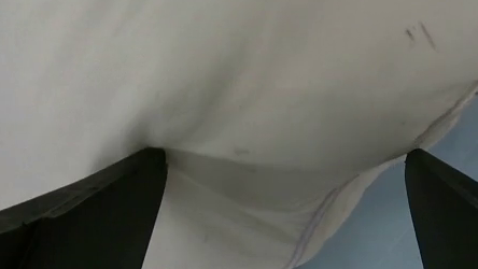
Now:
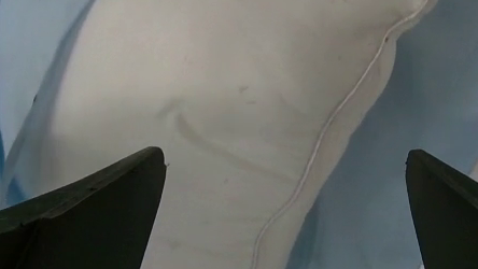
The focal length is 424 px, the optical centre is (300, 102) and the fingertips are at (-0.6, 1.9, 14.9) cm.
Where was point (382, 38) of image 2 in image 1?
[470, 92]
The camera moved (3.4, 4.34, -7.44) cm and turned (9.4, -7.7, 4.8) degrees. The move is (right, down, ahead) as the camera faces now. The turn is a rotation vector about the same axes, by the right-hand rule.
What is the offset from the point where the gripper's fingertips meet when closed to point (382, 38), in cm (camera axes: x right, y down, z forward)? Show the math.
Match in image 1: (470, 92)
Lens distortion: small
With the camera's turn undone = (470, 92) rotated by (-9.4, 7.7, -4.8) degrees = (543, 146)
Shift in x = 543 - 382 = 161 px
Pixels from centre = 543 - 300 = 243 px
Depth = (focal length * move right - pixels from centre * move ahead) / shift = (424 * 3.4 - 243 * (-7.44)) / 161 = (1441.6 - (-1807.92)) / 161 = 3249.52 / 161 = 20.2 cm
Right of the camera = (x - centre x) * depth / focal length = (382 - 300) * 20.2 / 424 = 3.9 cm
Down from the camera = (y - centre y) * depth / focal length = (38 - 102) * 20.2 / 424 = -3.0 cm
From the fingertips = (right, down, depth) - fingertips = (3.9, -3.0, 20.2) - (-0.6, 1.9, 14.9) = (4.5, -4.9, 5.3) cm
Would closing now pinch that exact spot? no
